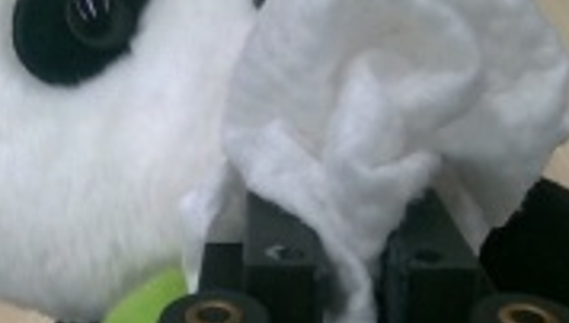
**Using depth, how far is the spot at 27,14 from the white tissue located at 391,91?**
Estimated: 2.7 inches.

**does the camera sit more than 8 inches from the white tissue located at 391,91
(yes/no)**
No.

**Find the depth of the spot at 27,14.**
Maybe 4.6 inches.

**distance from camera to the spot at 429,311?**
About 3.1 inches.

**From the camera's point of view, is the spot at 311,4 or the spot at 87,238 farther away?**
It would be the spot at 87,238.

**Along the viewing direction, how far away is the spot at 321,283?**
Looks like 3.3 inches.

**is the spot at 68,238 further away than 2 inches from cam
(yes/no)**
Yes.

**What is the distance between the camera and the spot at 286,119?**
About 3.6 inches from the camera.

